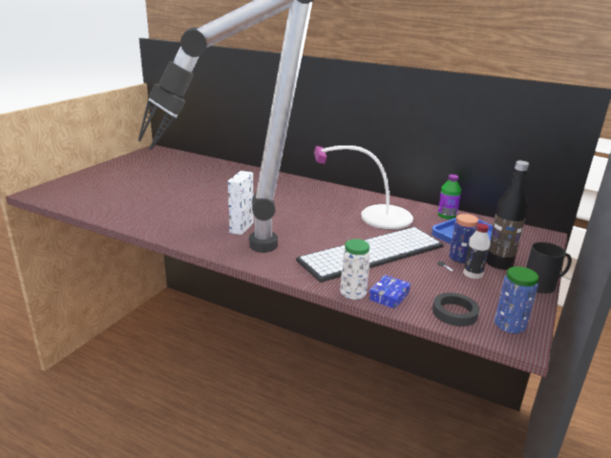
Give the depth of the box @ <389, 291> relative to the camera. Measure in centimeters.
127 centimetres.
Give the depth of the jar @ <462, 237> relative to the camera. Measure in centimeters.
143 centimetres.
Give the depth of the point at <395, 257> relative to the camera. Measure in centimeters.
146 centimetres.
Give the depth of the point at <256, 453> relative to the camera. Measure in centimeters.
179 centimetres.
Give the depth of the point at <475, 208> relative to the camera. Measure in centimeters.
178 centimetres.
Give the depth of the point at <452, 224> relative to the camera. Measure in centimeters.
169 centimetres.
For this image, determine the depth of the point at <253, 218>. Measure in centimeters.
166 centimetres.
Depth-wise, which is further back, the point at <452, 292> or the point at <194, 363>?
The point at <194, 363>.
